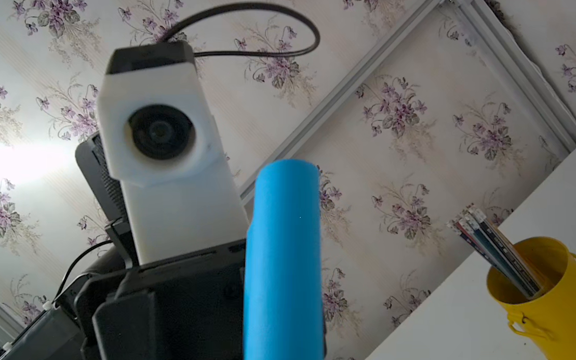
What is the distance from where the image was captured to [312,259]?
0.083m

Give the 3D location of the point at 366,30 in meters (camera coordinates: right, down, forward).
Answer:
(0.149, -0.265, 0.671)

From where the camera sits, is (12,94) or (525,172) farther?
(525,172)

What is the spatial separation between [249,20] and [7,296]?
2.239 ft

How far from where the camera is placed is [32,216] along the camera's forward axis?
0.660 metres

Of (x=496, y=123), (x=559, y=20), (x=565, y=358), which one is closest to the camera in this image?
(x=565, y=358)

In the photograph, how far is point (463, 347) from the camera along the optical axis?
1.758ft

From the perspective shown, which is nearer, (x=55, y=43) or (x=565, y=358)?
(x=565, y=358)

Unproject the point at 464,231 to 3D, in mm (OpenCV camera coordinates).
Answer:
(215, 59, 430)

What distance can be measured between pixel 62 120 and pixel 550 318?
78.9 centimetres

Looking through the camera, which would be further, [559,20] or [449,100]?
[449,100]

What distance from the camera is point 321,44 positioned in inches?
26.35

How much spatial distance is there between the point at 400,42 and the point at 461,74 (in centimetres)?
14.5

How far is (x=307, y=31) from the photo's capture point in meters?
0.666

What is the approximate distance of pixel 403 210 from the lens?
71.7cm

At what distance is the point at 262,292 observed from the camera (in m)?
0.081

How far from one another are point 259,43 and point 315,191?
0.621m

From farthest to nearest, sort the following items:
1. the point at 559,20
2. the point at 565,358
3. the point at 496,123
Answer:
the point at 496,123 → the point at 559,20 → the point at 565,358

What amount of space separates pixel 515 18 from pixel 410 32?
0.180 metres

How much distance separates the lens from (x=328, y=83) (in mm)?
678

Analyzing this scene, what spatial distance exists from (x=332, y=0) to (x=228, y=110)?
0.272 m

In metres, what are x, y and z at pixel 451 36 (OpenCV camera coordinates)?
(0.315, -0.259, 0.683)

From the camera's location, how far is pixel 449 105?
0.700 m
